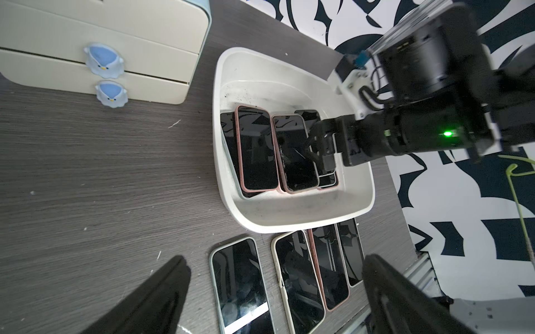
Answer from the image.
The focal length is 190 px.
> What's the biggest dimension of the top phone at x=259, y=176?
It's about 5.8 inches long.
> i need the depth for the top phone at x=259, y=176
It's 12.7 inches away.
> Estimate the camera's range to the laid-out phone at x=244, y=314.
The depth is 10.4 inches.
